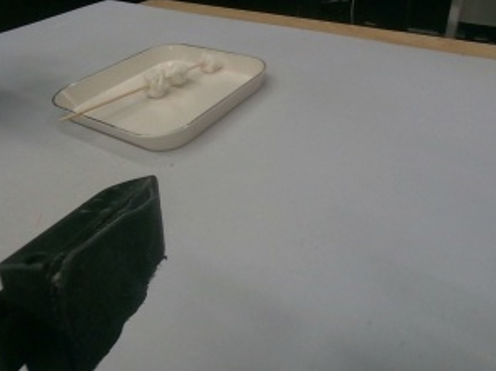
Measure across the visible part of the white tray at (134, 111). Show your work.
Actual size ≈ 15.7 cm
Edge pixels: (95, 128), (252, 57)
Apparent size = √((252 − 95)² + (128 − 57)²) = 172 px
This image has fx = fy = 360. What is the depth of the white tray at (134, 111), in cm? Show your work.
Depth = focal length × actual size ÷ apparent size = 360 × 15.7 ÷ 172 = 32.9 cm
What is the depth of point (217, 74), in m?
0.37
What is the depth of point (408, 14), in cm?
167.1
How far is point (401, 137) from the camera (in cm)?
27.4
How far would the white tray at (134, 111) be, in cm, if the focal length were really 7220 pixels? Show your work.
Depth = focal length × actual size ÷ apparent size = 7220 × 15.7 ÷ 172 = 659.0 cm
